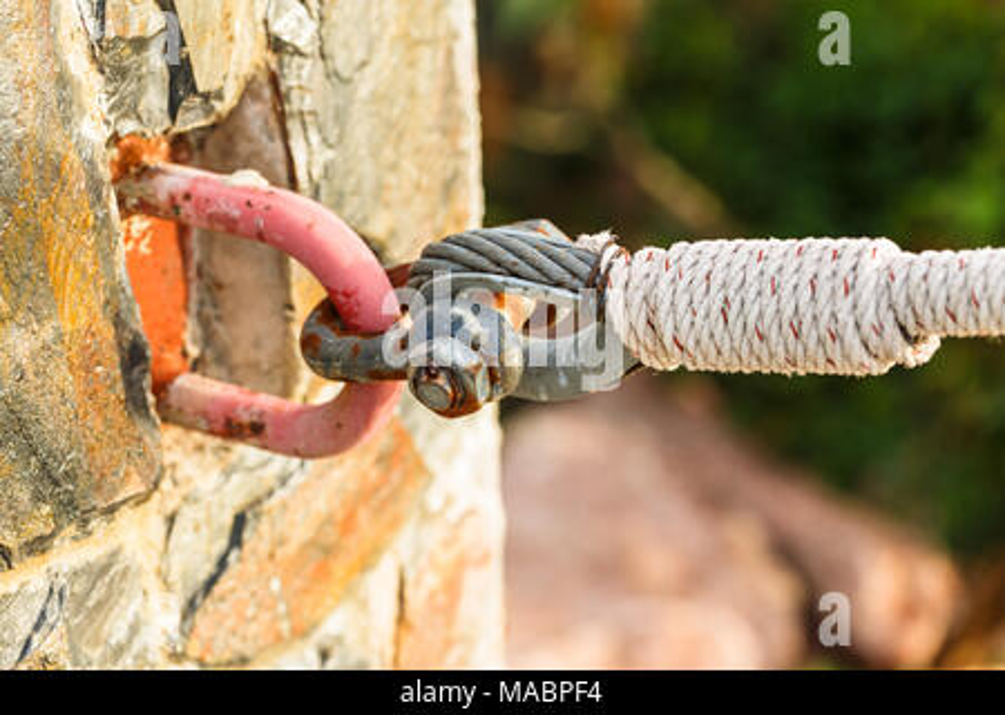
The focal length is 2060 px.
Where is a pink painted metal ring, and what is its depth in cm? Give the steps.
Position in the image: (322, 262)
Opposite edges: (217, 175), (333, 454)
Apparent size = √((333 − 217)² + (454 − 175)²) = 302 px
True size ≈ 10.2 cm
Distance from the camera = focal length × true size ÷ apparent size = 2060 × 10.2 ÷ 302 = 69.6 cm
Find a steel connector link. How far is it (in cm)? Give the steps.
Position in the image: (481, 334)
Opposite edges: (302, 347), (606, 329)
Apparent size = √((606 − 302)² + (347 − 329)²) = 305 px
True size ≈ 9.8 cm
Distance from the camera = focal length × true size ÷ apparent size = 2060 × 9.8 ÷ 305 = 66.2 cm
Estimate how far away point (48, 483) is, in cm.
66.3
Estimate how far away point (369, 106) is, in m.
0.761
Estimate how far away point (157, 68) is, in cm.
67.5
